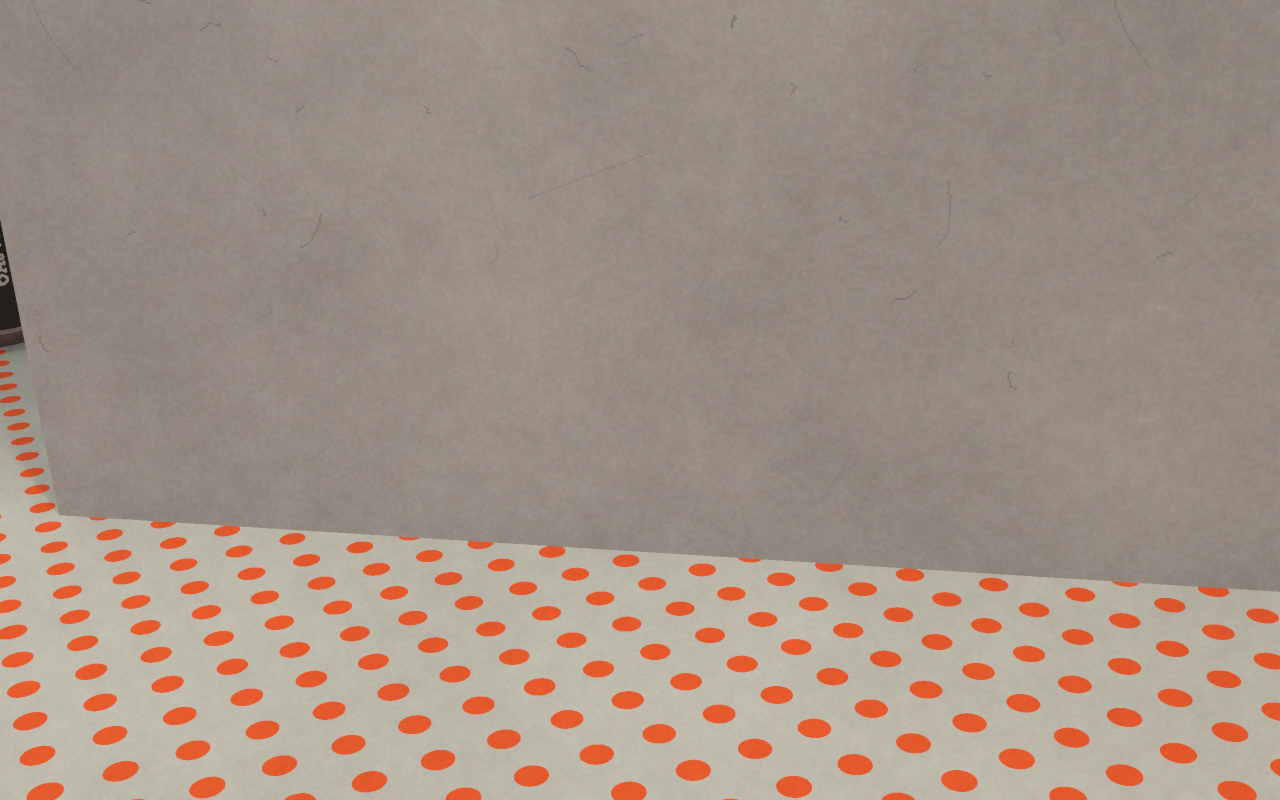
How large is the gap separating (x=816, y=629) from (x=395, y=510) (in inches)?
2.76

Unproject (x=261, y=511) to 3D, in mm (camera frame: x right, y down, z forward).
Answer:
(-61, 18, 228)

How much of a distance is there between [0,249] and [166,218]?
11.9 centimetres

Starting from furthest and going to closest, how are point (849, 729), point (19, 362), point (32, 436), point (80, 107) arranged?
point (19, 362) > point (32, 436) > point (80, 107) > point (849, 729)

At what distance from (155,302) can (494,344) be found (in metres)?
0.054

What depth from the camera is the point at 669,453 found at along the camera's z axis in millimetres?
210

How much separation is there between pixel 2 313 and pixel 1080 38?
240 mm

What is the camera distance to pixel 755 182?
0.193 m

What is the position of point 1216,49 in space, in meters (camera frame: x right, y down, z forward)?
(0.071, -0.043, 0.176)

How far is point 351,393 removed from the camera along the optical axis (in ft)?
0.712

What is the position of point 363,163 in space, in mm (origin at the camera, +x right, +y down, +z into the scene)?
(-39, -34, 203)

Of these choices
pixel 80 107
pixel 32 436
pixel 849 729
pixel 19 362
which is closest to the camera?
pixel 849 729

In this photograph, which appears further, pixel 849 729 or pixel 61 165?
pixel 61 165

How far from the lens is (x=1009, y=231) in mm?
189

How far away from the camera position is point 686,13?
0.612 ft

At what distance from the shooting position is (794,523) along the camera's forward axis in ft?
0.690

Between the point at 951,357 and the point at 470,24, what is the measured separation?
0.080m

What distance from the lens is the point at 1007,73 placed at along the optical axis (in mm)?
182

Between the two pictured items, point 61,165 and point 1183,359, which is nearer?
point 1183,359

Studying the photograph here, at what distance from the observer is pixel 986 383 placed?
19.7 centimetres

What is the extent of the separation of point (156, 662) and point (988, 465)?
4.64 inches

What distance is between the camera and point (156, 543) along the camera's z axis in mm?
225
